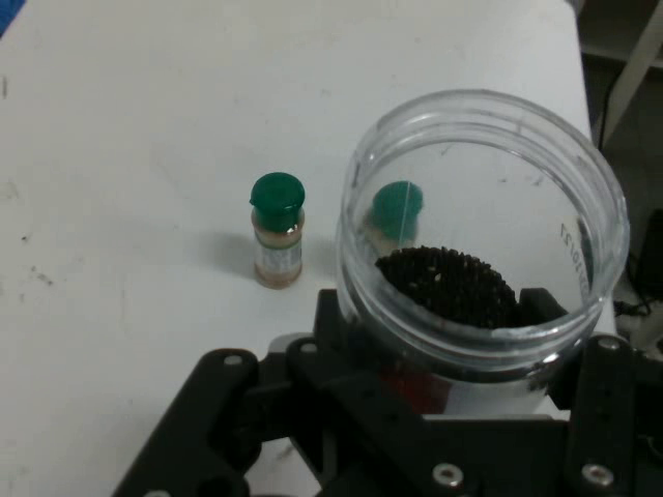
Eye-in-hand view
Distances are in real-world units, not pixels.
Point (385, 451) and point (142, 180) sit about 48.7 cm from each other.
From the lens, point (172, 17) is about 67.0 cm away.
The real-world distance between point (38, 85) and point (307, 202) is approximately 28.7 cm.
